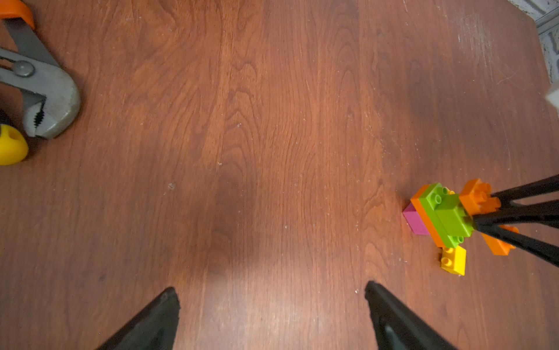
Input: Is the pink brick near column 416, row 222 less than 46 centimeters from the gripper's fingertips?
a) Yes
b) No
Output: a
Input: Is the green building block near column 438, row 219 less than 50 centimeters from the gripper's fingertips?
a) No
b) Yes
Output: b
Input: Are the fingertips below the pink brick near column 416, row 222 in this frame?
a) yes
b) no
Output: a
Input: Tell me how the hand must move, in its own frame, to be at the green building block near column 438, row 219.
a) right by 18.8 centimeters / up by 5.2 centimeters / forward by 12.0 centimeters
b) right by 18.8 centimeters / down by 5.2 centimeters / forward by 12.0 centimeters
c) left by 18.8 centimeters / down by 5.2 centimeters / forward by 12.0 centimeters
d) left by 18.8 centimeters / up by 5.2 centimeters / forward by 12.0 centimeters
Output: b
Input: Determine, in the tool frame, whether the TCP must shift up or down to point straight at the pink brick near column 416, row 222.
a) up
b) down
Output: b
